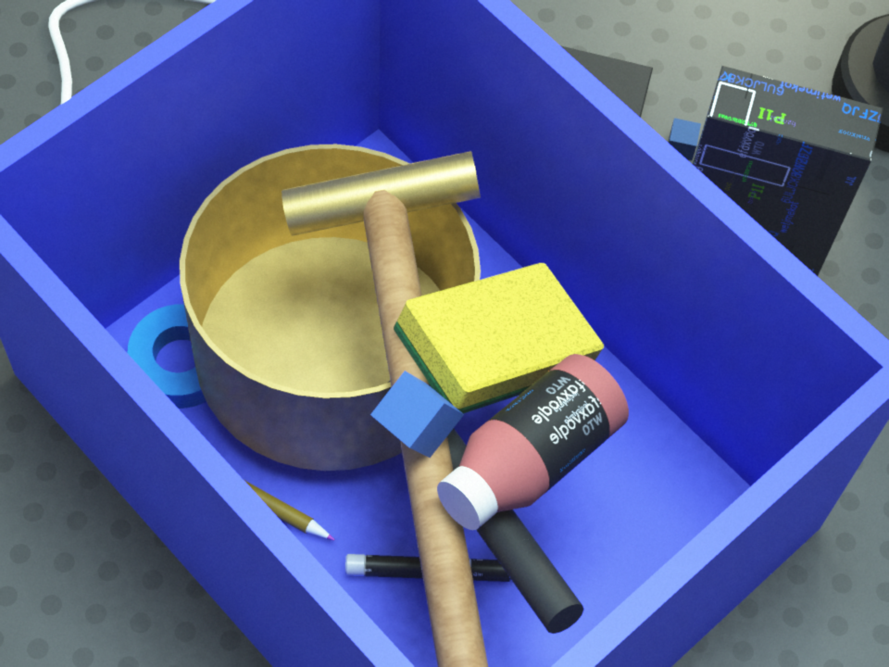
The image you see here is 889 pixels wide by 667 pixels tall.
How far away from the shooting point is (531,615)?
1050 mm

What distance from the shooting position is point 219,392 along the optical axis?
103.2cm

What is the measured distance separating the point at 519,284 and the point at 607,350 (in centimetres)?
15.7

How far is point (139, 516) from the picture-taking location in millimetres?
1071

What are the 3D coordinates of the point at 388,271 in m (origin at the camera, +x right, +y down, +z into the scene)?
(-0.031, -0.034, 0.990)

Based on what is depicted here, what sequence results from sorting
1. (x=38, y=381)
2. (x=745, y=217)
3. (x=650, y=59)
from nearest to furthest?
(x=745, y=217), (x=38, y=381), (x=650, y=59)

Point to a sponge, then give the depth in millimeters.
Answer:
(494, 335), 960 millimeters

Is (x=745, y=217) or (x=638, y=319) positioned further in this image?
(x=638, y=319)

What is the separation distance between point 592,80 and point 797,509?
25.1cm

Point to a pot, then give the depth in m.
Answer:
(324, 334), 1.102 m

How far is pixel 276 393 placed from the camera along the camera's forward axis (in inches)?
38.67

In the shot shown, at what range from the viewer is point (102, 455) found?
1041 mm

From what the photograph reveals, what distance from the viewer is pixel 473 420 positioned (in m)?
1.105

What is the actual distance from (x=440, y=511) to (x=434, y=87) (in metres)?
0.293

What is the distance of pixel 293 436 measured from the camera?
1.025m

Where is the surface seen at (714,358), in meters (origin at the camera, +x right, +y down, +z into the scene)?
(0.154, 0.014, 1.025)

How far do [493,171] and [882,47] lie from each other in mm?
282

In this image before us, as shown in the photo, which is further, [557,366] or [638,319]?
[638,319]

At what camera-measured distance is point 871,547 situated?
1.081m
